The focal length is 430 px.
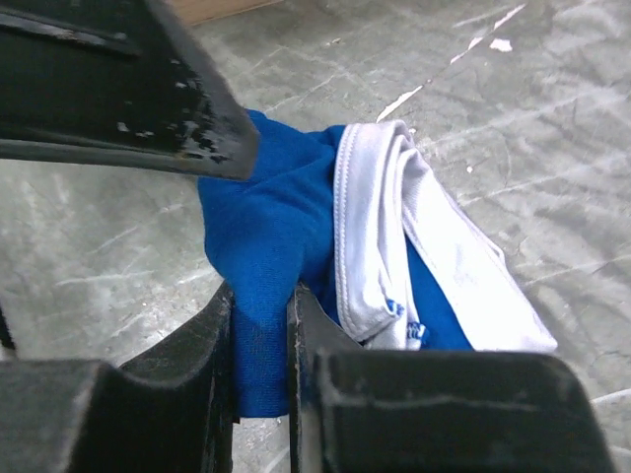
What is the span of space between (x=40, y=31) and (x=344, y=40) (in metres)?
0.15

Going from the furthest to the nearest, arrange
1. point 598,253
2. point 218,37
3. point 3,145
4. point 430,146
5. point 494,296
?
point 218,37 > point 430,146 > point 598,253 > point 494,296 > point 3,145

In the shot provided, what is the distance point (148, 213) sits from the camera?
0.647 ft

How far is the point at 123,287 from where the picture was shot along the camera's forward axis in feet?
0.61

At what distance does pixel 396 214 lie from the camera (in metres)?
0.14

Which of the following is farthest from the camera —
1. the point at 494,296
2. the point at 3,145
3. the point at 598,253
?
the point at 598,253

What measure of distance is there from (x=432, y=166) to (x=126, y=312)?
0.14 metres

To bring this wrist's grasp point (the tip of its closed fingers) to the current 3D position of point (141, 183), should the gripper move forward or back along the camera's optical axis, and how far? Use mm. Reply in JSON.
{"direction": "forward", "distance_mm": 55}

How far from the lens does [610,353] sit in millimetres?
142

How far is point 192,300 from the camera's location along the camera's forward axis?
7.02 inches

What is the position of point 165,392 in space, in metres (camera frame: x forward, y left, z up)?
(0.044, 0.016, -0.016)

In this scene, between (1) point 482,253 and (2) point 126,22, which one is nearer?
(2) point 126,22

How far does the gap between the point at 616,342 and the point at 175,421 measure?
0.15 meters

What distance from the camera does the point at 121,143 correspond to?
0.09 meters

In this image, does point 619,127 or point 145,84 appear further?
point 619,127

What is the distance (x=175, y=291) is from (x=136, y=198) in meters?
0.05

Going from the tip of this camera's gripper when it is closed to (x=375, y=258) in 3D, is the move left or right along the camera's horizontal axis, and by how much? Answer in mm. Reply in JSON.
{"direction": "right", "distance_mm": 33}

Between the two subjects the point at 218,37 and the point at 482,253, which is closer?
the point at 482,253

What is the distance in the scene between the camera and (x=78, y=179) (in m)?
0.21

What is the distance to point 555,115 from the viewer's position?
0.17 metres

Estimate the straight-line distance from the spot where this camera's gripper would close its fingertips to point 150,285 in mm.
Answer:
68

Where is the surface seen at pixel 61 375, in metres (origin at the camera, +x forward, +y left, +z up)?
(0.032, 0.020, -0.011)

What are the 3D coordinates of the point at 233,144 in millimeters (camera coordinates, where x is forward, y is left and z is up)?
(99, 19, 22)

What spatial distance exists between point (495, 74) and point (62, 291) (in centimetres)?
21.6

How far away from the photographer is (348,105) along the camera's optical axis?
0.19 m

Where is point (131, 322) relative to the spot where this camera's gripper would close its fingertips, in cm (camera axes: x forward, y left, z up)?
(3.2, 6.5, -1.9)

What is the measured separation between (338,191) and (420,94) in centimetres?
7.3
